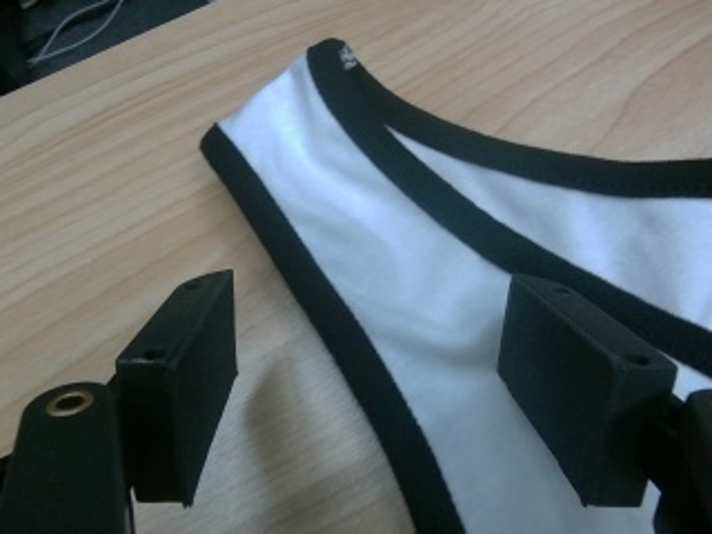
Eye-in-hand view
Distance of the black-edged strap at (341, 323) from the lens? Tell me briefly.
Around 117 millimeters.

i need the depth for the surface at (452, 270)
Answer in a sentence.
The camera is 122 millimeters from the surface at (452, 270).

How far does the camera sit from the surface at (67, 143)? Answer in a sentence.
I'd estimate 160 millimeters.

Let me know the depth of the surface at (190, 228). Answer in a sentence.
The camera is 137 millimeters from the surface at (190, 228).

